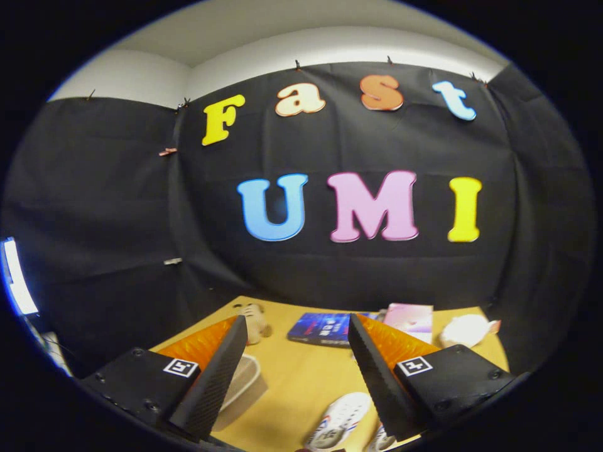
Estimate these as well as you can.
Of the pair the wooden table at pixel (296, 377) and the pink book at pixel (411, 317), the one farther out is the pink book.
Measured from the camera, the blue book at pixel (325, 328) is sixty centimetres away.
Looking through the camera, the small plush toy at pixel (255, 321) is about sixty-six centimetres away.
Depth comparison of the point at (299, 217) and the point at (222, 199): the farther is the point at (222, 199).
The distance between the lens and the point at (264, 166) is ninety centimetres.
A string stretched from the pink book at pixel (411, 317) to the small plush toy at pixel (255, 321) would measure fifty-four centimetres.
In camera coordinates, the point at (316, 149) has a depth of eighty centimetres.
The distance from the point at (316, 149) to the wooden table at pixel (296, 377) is ninety-two centimetres.
